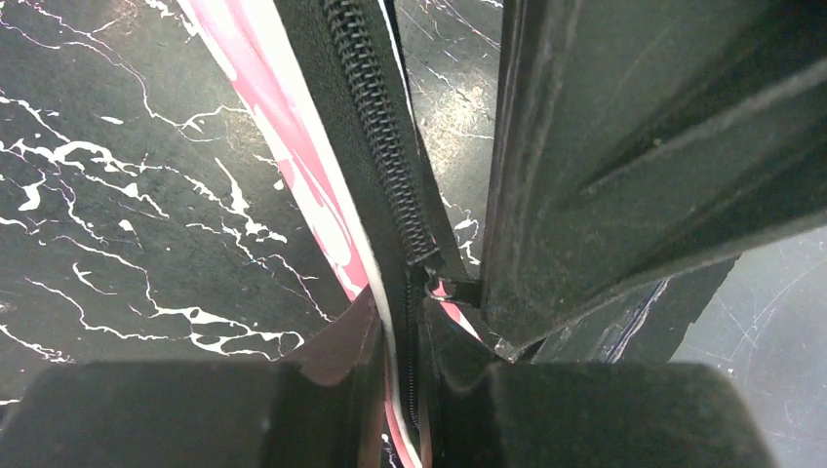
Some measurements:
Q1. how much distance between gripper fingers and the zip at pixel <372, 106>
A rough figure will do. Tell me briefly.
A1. It measures 3 inches.

